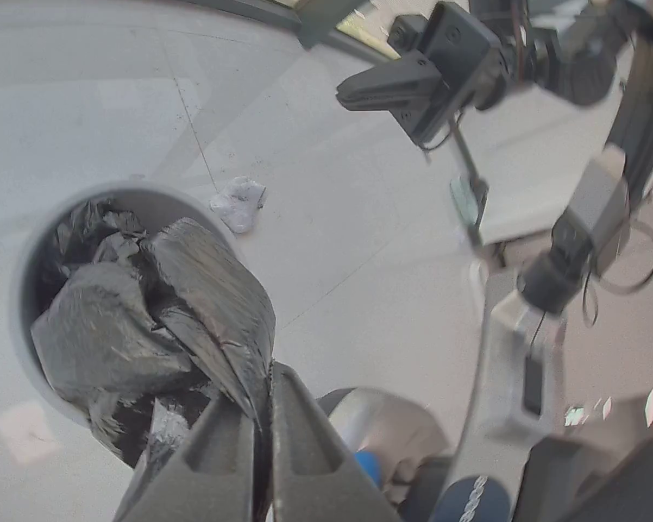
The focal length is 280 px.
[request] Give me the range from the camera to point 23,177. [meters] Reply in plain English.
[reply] The camera sees point 23,177 at a depth of 0.262 m.
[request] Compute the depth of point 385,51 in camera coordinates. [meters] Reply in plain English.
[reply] The depth of point 385,51 is 1.487 m.
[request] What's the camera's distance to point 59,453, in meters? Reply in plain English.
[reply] Relative to the camera, point 59,453 sits at a depth of 0.254 m.
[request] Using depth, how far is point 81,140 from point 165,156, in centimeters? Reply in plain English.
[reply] The straight-line distance between point 81,140 and point 165,156 is 16.8 cm.
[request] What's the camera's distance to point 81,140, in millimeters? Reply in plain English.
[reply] Measured from the camera, point 81,140 is 341 mm away.
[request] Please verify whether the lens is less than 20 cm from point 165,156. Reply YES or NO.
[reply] NO.
